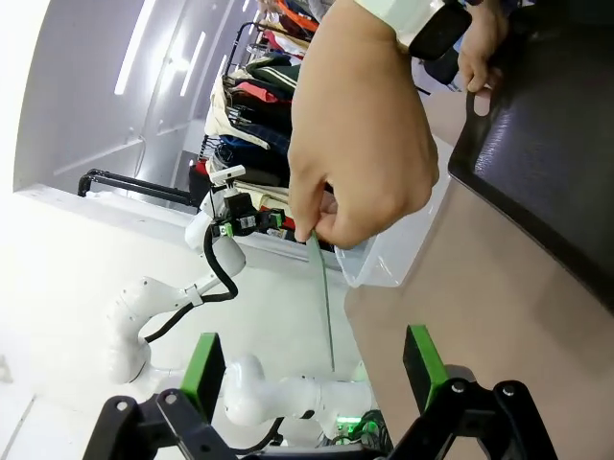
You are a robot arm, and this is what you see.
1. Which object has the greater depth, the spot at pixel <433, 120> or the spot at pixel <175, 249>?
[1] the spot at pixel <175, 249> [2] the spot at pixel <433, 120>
[1]
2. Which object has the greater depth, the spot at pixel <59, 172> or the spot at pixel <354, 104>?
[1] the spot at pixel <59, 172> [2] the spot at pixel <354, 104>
[1]
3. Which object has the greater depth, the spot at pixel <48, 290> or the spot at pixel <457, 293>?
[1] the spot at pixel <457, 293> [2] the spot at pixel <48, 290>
[2]
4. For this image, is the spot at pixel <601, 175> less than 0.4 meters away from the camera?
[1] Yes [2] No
[1]
